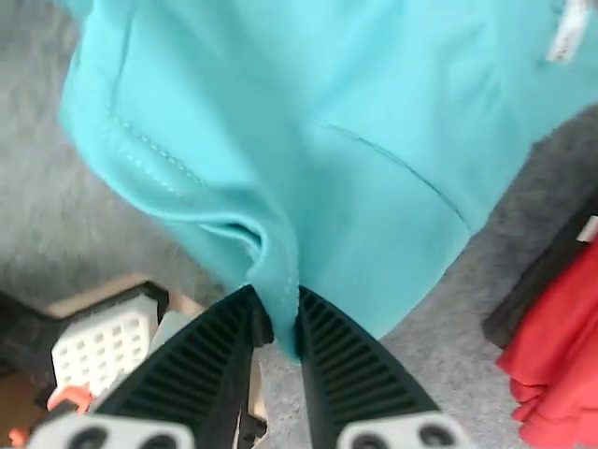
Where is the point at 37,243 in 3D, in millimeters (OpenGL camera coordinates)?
(-139, -10, -218)

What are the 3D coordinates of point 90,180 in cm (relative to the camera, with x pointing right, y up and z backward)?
(-10.6, 2.2, -20.6)

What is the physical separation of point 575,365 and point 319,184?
14.3cm

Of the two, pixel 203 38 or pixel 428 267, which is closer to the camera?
pixel 203 38

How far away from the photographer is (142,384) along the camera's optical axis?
85 millimetres

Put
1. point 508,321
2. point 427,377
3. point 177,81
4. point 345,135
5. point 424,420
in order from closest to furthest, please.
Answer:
1. point 424,420
2. point 177,81
3. point 345,135
4. point 508,321
5. point 427,377

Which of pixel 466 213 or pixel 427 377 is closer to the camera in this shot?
pixel 466 213

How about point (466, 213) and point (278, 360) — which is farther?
point (278, 360)

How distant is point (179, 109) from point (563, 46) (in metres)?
0.158

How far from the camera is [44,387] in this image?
0.250 meters

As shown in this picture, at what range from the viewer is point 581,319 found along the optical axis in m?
0.193

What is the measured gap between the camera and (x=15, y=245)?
218mm

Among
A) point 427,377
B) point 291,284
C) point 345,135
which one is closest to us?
point 291,284

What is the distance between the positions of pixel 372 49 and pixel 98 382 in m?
0.218

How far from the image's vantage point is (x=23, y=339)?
0.774 feet

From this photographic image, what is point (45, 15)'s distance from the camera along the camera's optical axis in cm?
17.8

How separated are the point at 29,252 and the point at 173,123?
0.122 metres

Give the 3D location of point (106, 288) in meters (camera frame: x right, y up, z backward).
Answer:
(-0.109, -0.034, -0.228)

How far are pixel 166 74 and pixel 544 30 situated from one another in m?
0.152

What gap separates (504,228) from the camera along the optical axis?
22.1cm

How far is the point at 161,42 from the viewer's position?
15.7cm

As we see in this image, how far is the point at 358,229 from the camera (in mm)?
193

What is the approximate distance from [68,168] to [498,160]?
0.203m
